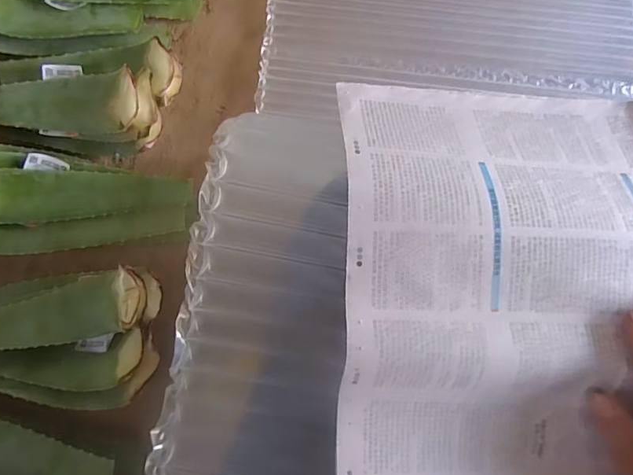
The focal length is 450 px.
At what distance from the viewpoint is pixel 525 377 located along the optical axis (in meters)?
0.339

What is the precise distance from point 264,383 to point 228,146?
186mm

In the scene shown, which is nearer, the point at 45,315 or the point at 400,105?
the point at 400,105

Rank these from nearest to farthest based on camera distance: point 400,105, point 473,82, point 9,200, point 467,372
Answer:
point 467,372 → point 400,105 → point 9,200 → point 473,82

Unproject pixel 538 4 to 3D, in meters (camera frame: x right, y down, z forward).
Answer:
(0.462, -0.493, 0.947)

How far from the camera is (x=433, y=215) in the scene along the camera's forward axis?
0.326 m

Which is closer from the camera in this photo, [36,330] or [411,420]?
[411,420]

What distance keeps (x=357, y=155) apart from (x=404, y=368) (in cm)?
15.1

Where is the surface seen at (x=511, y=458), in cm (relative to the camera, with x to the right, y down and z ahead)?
(13.9, 15.7, 36.1)

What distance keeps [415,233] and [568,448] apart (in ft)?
0.647

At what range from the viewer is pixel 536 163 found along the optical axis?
0.365 metres

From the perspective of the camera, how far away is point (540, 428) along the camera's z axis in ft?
1.181

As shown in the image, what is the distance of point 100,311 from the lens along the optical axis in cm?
78.1

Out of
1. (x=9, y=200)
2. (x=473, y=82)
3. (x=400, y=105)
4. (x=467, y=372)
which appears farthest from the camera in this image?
(x=473, y=82)

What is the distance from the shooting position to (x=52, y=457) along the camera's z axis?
73.8cm

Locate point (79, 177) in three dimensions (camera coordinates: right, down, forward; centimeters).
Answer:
(-42.3, -10.8, 76.0)

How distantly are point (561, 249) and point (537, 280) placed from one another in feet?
0.089

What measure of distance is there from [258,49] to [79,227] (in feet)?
1.565

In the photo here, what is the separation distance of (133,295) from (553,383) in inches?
22.80

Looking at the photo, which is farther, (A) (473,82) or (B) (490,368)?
(A) (473,82)

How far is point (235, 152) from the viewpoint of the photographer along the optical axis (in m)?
0.321

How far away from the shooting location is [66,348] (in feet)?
2.465

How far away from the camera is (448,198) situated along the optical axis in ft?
1.080
